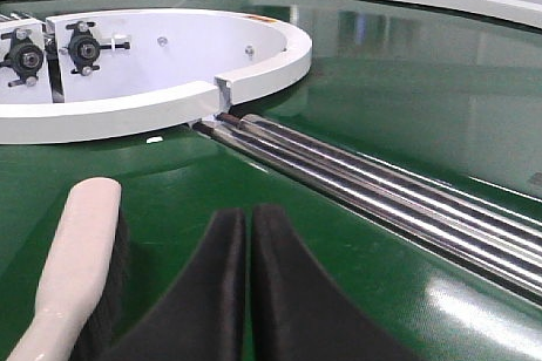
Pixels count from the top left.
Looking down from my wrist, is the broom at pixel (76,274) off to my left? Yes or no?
Yes
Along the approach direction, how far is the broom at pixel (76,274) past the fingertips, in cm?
It's 16 cm.
